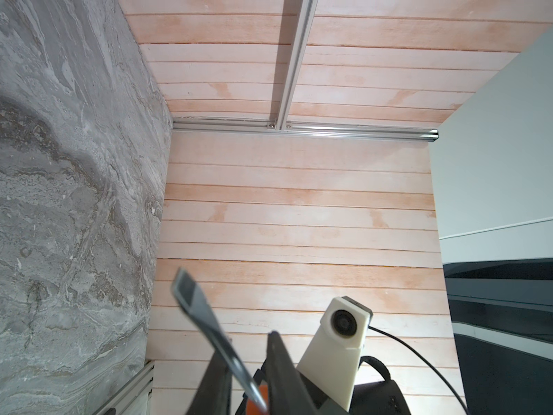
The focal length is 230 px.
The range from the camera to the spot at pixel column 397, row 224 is 850 millimeters.
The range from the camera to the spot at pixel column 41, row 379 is 262 millimeters.
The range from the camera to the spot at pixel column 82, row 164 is 331 millimeters.
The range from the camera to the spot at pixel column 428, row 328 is 786 millimeters.
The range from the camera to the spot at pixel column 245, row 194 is 797 millimeters.
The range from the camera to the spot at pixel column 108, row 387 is 411 millimeters.
